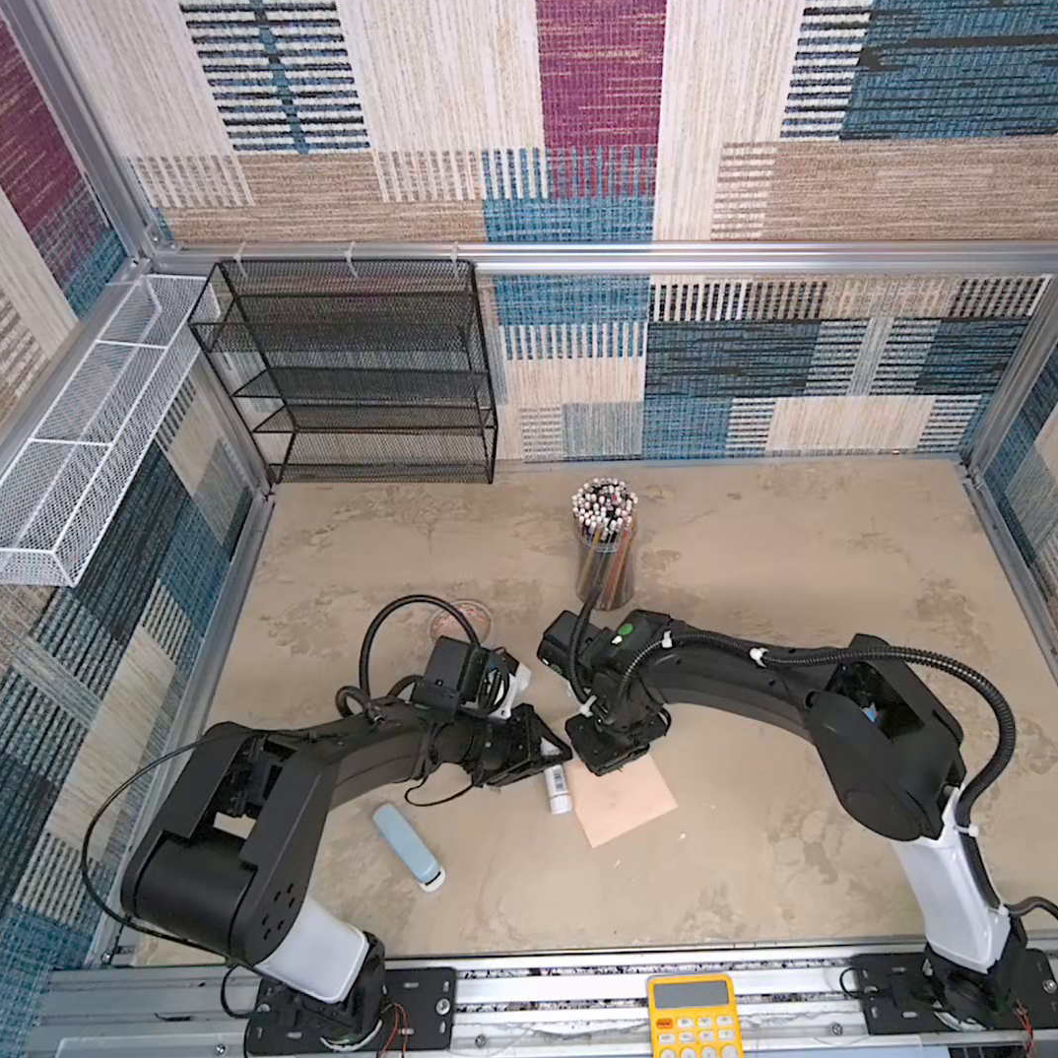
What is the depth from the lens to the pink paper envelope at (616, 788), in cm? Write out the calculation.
Edges: (577, 807), (656, 769)
Physical size ≈ 10.4 cm
Size in the image = √((656 - 577)² + (807 - 769)²) = 88 px
Focal length ≈ 750 px
Distance from the camera = focal length × physical size / size in the image = 750 × 10.4 / 88 = 88.6 cm
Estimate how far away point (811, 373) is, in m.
1.140
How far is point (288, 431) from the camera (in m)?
1.161
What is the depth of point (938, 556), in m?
1.118
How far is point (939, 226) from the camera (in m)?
0.955
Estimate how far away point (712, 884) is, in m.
0.823
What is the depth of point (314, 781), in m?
0.474
